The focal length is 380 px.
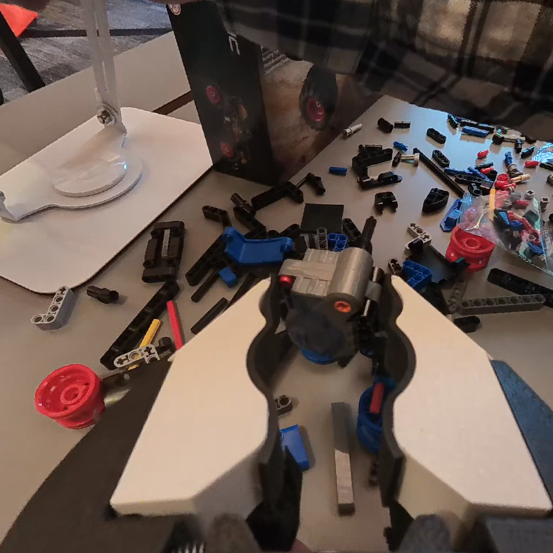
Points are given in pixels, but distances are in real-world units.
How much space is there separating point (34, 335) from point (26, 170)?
0.643 feet

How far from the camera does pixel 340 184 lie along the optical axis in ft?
1.110

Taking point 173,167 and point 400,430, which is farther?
point 173,167

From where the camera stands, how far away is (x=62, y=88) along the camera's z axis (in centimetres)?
52.3

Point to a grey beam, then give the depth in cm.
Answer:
[343,456], 18.1 cm

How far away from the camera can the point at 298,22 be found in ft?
0.532

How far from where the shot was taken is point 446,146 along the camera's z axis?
1.169 feet

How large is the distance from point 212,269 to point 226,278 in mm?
23

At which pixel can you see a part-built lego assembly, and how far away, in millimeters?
[328,283], 133 millimeters

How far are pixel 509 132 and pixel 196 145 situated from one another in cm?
30.3

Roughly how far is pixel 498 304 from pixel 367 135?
0.226 metres

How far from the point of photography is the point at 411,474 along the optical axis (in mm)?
61

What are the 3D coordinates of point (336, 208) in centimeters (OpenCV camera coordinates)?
(5.1, -5.3, 31.2)

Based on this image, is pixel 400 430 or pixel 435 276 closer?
pixel 400 430

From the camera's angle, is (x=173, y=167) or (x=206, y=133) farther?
(x=173, y=167)

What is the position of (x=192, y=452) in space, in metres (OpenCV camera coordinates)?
(-0.015, 0.033, 0.070)

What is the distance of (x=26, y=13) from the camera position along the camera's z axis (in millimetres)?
2877

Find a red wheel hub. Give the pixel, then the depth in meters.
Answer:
(69, 396), 0.226 meters

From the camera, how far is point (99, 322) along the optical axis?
27.3 cm

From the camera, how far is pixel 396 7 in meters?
0.154
